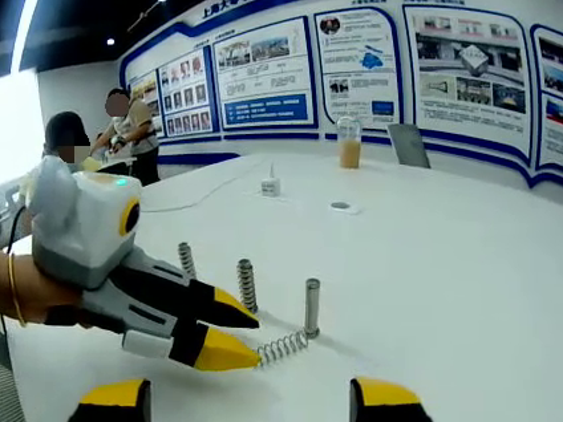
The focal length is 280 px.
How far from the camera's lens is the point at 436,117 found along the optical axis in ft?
5.837

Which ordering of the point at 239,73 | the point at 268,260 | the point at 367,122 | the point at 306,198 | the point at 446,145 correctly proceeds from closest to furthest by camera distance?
the point at 268,260
the point at 306,198
the point at 446,145
the point at 367,122
the point at 239,73

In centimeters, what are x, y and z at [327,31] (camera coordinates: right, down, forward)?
(42.2, -153.7, 199.4)

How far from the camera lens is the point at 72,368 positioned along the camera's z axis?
7.02 inches

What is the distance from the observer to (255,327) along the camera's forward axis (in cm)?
21.9

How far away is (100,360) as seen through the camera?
0.638 ft

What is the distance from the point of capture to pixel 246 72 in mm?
2604

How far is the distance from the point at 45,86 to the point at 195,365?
5.024 meters

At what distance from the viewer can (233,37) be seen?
98.99 inches

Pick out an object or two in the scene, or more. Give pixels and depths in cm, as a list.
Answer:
- spring [284, 347]: 21.5 cm
- bare pin [312, 305]: 22.1 cm

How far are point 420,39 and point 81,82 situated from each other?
186.76 inches

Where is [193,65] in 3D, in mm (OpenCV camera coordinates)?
(-1004, -1810, 2956)

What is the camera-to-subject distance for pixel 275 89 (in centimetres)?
250.5

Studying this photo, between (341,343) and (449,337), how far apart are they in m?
0.110

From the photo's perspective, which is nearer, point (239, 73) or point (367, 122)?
point (367, 122)

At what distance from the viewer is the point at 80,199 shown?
13.2 centimetres

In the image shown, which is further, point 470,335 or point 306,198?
point 306,198

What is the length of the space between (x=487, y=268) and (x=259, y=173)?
2.377ft
